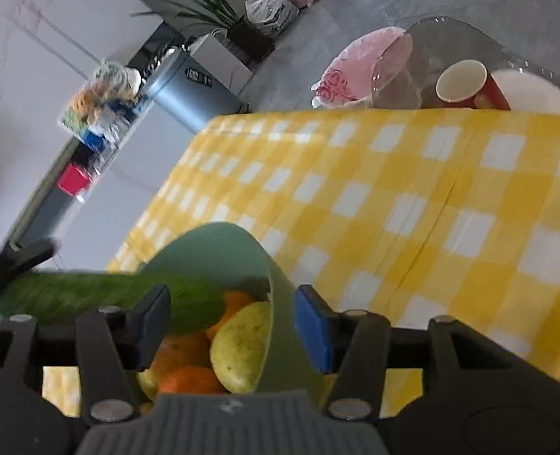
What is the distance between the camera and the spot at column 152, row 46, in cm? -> ~183.1 cm
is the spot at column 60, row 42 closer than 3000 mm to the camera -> yes
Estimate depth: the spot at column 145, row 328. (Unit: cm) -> ~9.7 cm
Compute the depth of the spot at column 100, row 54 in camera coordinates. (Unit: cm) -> ~170.6 cm
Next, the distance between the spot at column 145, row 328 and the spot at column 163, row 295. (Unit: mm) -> ~23 mm
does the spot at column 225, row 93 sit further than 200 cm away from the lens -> no
